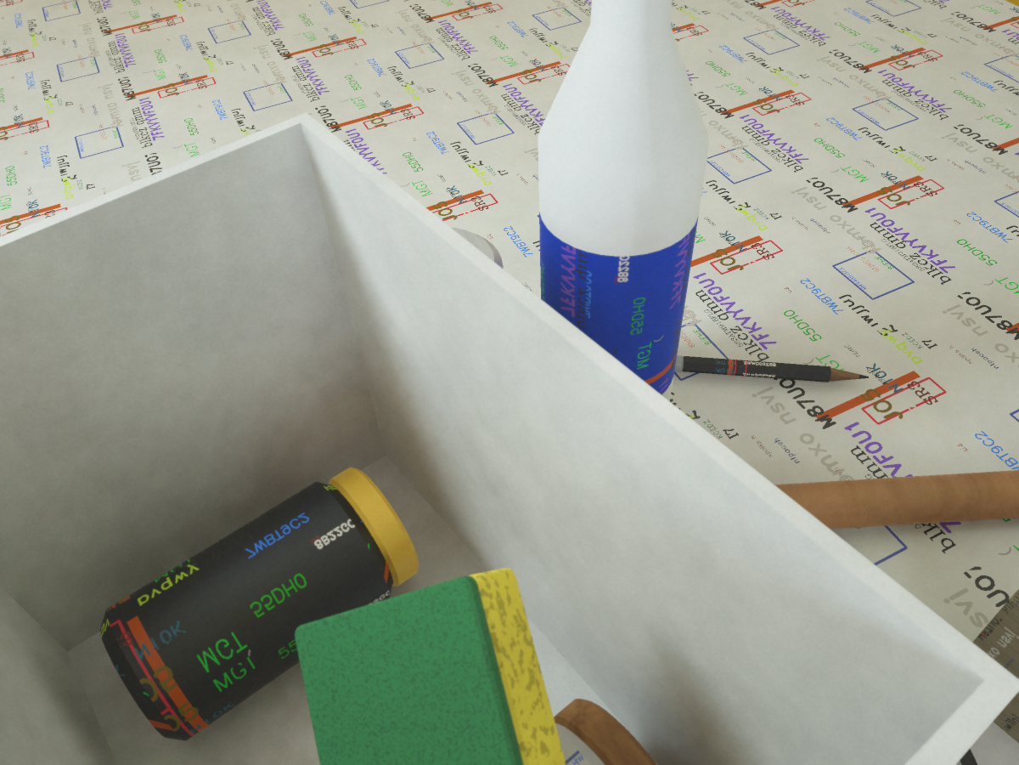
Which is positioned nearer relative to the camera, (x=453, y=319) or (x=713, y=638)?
(x=713, y=638)

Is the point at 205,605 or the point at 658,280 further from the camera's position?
the point at 658,280

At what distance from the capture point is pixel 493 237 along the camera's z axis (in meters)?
0.62

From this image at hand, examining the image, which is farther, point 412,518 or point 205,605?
point 412,518

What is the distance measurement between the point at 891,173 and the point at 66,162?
69.1cm

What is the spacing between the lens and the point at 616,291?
0.39 m

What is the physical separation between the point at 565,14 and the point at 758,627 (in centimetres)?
78.2

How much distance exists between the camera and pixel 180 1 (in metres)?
0.93

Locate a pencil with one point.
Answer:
(762,369)

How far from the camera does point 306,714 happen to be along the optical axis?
0.39 metres

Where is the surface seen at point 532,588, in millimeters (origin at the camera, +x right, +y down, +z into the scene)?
(11, 96, 386)

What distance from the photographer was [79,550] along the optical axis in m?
0.38

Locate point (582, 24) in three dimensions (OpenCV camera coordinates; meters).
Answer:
(0.076, -0.369, 0.853)

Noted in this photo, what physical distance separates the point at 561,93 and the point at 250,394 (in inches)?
7.79

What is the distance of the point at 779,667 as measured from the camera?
0.23 m

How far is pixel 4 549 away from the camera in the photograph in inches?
13.95

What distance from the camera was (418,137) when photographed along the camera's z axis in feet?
2.37

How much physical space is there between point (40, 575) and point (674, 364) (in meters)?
0.33
